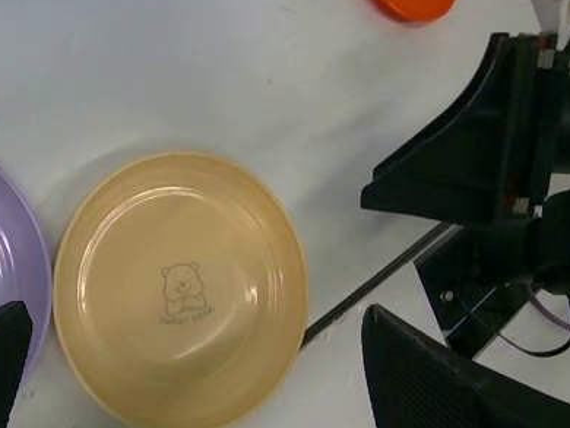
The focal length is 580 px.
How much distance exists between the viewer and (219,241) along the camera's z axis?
43.6 cm

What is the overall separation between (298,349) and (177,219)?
0.136 m

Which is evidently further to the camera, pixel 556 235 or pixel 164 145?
pixel 556 235

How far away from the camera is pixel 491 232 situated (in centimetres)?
58.0

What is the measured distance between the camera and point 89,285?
0.367 metres

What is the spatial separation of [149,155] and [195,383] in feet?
0.546

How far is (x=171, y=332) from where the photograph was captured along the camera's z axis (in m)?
0.402

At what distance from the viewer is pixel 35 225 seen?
0.347 metres

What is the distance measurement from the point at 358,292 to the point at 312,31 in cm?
23.5

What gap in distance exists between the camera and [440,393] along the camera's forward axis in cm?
9.7

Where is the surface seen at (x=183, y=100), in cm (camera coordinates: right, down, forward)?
(-7.8, -8.6, 43.6)

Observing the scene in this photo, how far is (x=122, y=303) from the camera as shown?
15.02 inches

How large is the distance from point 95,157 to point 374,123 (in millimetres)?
275

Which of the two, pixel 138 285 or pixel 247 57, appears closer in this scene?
pixel 138 285

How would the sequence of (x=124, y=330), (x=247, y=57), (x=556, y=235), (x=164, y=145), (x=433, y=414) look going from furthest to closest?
(x=556, y=235), (x=247, y=57), (x=164, y=145), (x=124, y=330), (x=433, y=414)

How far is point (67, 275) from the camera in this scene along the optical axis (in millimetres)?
352

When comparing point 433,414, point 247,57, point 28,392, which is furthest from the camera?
point 247,57

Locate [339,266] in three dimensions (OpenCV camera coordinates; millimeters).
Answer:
(47, 46, 508)

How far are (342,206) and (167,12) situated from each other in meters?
0.218

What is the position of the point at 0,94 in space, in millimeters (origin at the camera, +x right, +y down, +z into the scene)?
(-183, -78, 356)

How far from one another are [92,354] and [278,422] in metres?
0.165

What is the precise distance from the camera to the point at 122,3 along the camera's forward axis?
1.365ft

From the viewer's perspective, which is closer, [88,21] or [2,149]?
[2,149]
